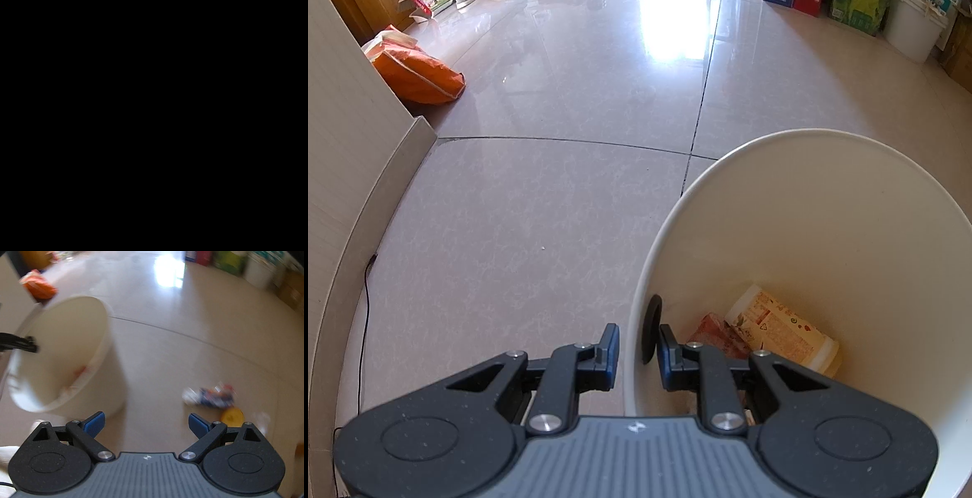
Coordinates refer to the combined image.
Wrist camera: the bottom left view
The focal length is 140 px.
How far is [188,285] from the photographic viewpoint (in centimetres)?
59.9

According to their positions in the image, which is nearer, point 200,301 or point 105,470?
point 105,470

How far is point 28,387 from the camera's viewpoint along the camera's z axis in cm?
22.1

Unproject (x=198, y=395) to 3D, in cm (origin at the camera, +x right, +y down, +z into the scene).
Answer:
(14.6, 4.0, 38.1)

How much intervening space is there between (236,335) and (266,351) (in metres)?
0.170

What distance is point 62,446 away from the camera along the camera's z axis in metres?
0.057

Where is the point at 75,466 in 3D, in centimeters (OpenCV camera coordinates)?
(-3.0, 3.6, 4.5)

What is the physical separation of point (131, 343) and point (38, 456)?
18.29 inches

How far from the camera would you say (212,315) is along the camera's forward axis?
0.515 metres

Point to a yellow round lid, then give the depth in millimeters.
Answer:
[233,417], 350 millimeters

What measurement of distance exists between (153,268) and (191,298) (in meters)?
0.377

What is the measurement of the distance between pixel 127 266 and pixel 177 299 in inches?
20.09

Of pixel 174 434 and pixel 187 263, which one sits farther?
pixel 187 263

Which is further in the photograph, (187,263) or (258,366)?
(187,263)

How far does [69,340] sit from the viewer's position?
1.059 ft

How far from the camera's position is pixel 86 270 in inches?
30.47

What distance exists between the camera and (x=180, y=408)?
0.396 m

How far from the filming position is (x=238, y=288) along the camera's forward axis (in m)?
0.605
